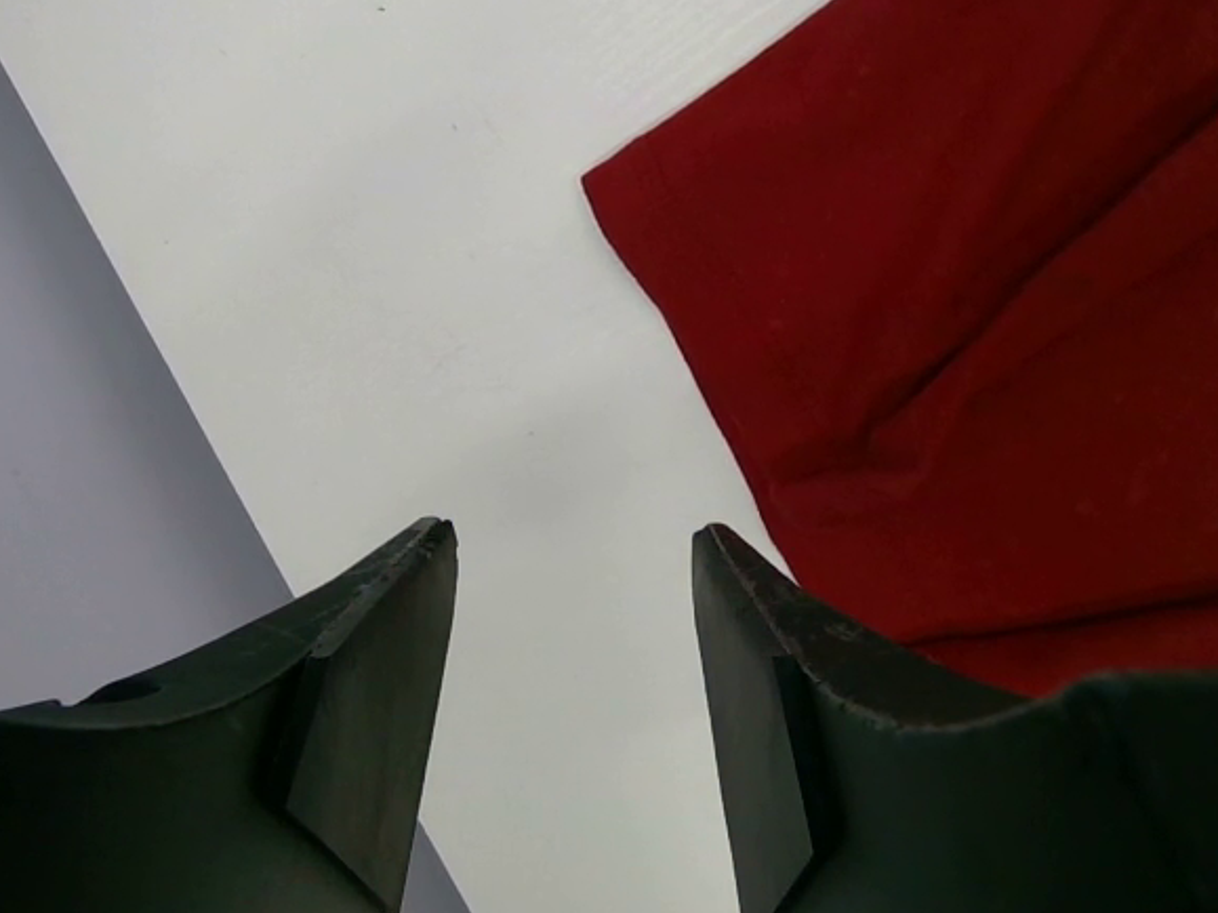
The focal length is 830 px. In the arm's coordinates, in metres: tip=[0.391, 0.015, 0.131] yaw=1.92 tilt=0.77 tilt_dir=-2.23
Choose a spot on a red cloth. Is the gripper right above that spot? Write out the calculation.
Red cloth: at (945, 249)
Spot straight below the gripper: (747, 413)
Offset right in the picture ≈ 0.050 m
Offset up in the picture ≈ 0.048 m
Picture right, in the arm's axes = (cos(yaw), sin(yaw)) = (cos(1.92), sin(1.92)) = (-0.342, 0.940)
Picture up, in the arm's axes = (-sin(yaw), cos(yaw)) = (-0.940, -0.342)
Move = offset right × picture right + offset up × picture up = 0.050 × (-0.342, 0.940) + 0.048 × (-0.940, -0.342) = (-0.062, 0.031) m
Goal = tip + move = (0.391, 0.015) + (-0.062, 0.031) = (0.329, 0.046) m
Distance to move = √((-0.062)² + 0.031²) = 0.069 m
Lined up (within 0.02 m)? 0.069 ≥ 0.02, so no
